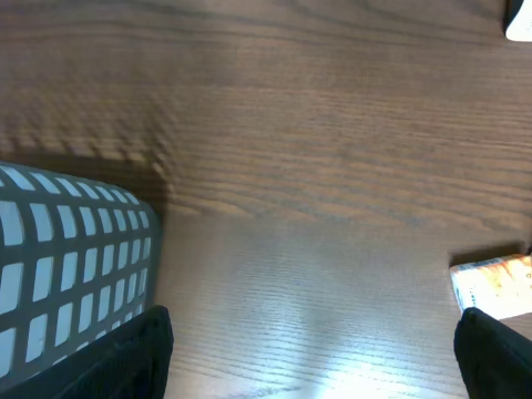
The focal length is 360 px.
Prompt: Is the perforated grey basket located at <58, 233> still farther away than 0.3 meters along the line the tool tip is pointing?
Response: No

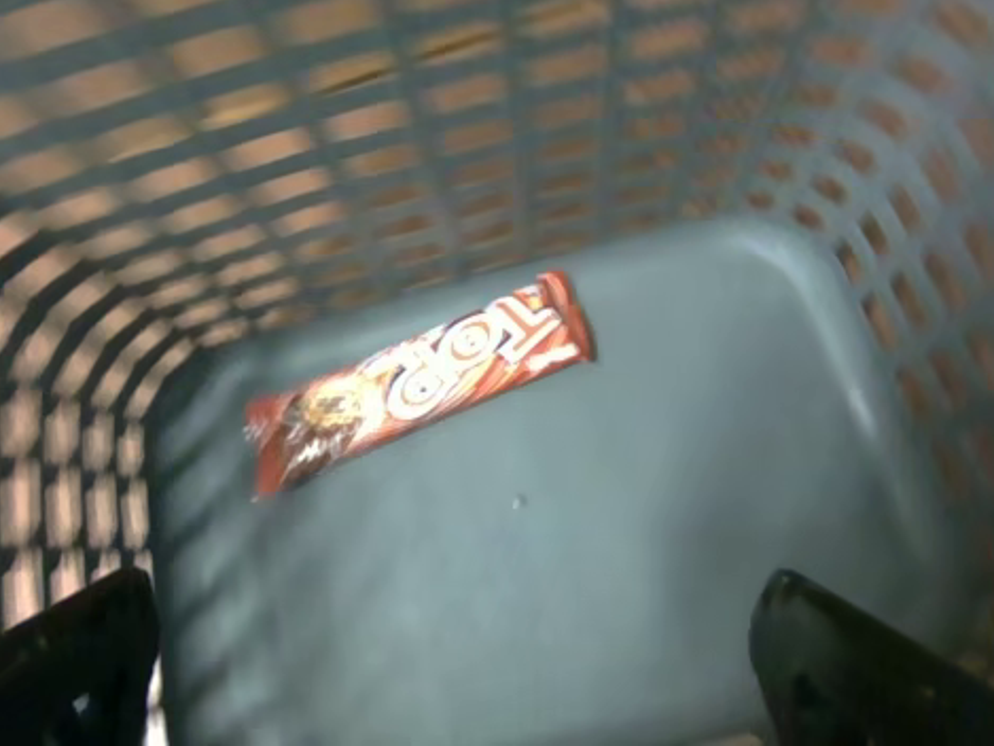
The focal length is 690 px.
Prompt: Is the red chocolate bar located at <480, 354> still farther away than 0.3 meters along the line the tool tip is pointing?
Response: No

